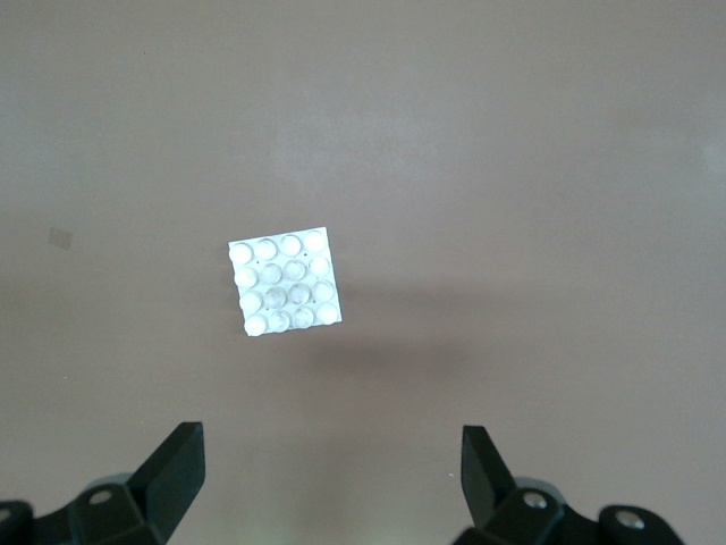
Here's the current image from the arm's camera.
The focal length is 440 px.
Between the spot at pixel (322,83) and the spot at pixel (376,487), which is further from where the shot was taken? Answer: spot at pixel (376,487)
Between the spot at pixel (698,504) and the spot at pixel (334,102), which is further from where the shot was taken? Answer: spot at pixel (698,504)
What's the range from the camera to the spot at pixel (24,148), in millimeters? Leave out the unit. Answer: 554
